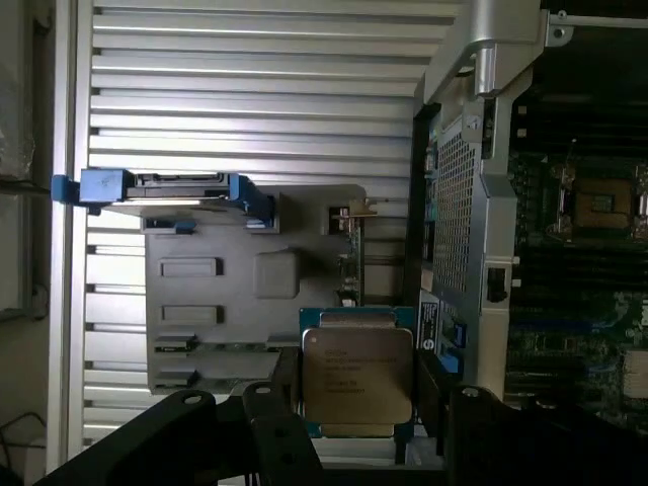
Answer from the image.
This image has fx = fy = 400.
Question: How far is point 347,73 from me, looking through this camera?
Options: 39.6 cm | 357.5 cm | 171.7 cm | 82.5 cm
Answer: 39.6 cm

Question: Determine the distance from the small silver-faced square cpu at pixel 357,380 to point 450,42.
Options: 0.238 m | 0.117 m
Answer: 0.238 m

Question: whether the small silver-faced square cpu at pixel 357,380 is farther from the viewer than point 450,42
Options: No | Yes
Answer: No

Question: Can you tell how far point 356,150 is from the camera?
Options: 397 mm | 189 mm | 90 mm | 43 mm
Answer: 397 mm

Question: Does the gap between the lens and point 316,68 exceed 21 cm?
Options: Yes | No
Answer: Yes

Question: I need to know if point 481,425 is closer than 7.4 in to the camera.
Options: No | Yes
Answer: Yes

